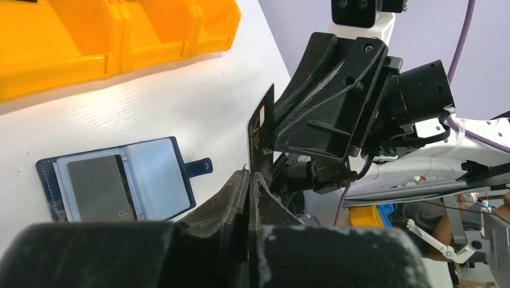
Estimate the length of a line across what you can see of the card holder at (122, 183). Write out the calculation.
Real span ≈ 19.1 cm
Edges: (47, 199), (212, 170)
Span in the image = √((212 − 47)² + (199 − 170)²) = 168 px
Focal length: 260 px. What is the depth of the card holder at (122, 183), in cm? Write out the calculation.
Depth = focal length × real span ÷ span in the image = 260 × 19.1 ÷ 168 = 29.6 cm
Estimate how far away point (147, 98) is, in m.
0.345
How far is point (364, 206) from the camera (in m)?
0.866
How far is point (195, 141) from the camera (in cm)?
39.8
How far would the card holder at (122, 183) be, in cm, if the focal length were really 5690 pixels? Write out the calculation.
Depth = focal length × real span ÷ span in the image = 5690 × 19.1 ÷ 168 = 646.9 cm
